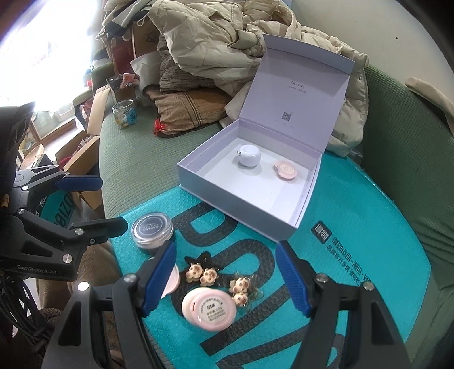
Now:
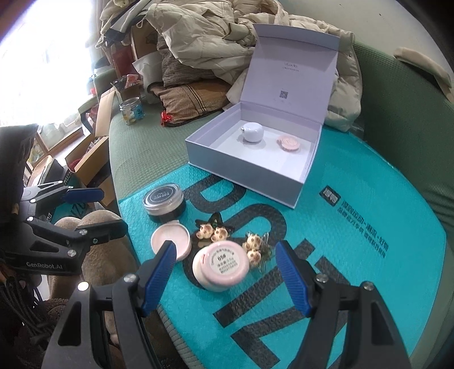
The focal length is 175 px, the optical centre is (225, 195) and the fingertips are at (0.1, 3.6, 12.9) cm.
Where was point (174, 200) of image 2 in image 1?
[163, 235]
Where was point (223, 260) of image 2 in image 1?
[212, 309]
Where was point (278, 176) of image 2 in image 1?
[269, 216]
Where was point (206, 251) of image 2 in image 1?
[196, 300]
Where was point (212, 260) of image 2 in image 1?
[201, 309]
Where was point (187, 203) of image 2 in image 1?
[177, 233]
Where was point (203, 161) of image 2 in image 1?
[194, 187]
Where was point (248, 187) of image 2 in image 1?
[239, 220]
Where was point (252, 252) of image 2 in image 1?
[240, 295]
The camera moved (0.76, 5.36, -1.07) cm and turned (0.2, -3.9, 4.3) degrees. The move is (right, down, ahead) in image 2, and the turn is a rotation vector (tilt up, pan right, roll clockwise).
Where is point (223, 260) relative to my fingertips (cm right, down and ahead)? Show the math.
Match in image 1: (212, 309)
Lens distortion: too large to triangulate
Estimated depth ≈ 15.9 cm
Right of the camera ≈ -0.2 cm
Down from the camera ≈ 6.2 cm
Offset = (right, down, depth) - fingertips = (-0.2, 6.2, 15.9) - (0.1, 3.6, 12.9) = (-0.3, 2.6, 3.0) cm
Between the fingers? no
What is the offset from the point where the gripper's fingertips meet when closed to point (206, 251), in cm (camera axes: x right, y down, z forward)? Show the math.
Match in image 1: (196, 300)
Lens distortion: too large to triangulate
Estimated depth ≈ 16.4 cm
Right of the camera ≈ -1.9 cm
Down from the camera ≈ 5.5 cm
Offset = (right, down, depth) - fingertips = (-1.9, 5.5, 16.4) - (0.1, 3.6, 12.9) = (-2.0, 1.9, 3.5) cm
Between the fingers? no
